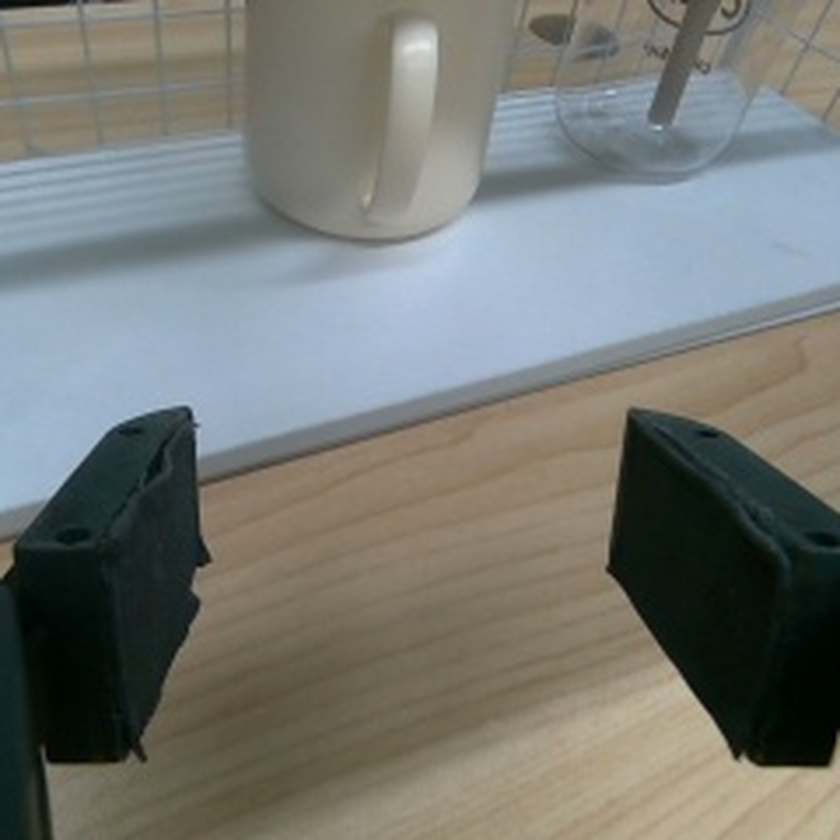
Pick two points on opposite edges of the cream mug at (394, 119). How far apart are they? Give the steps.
Real span ≈ 7.7 cm
Opposite edges: (246, 119), (491, 119)
Apparent span = 491 - 246 = 245 px
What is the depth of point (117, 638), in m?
0.071
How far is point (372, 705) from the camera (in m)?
0.171
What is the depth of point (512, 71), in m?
0.390
